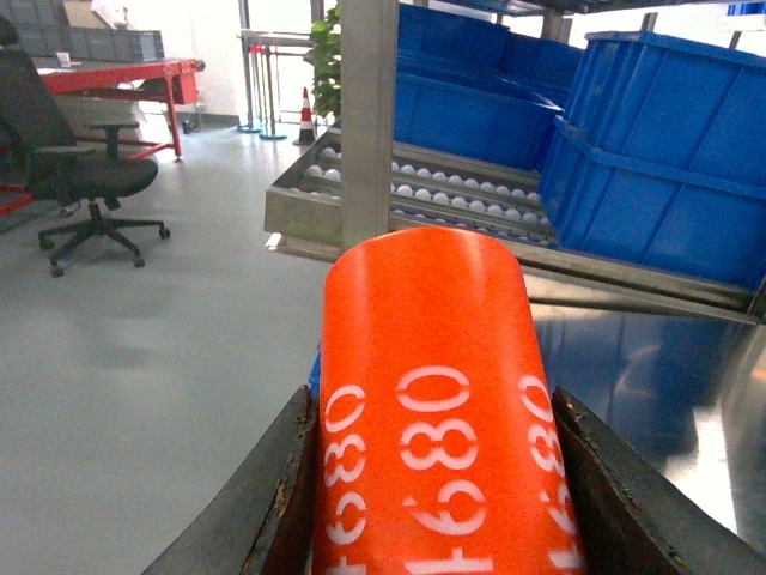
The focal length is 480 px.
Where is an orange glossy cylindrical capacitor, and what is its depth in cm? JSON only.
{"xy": [443, 479], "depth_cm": 7.1}
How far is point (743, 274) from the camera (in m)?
0.77
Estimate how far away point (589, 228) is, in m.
0.77
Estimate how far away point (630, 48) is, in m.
0.68
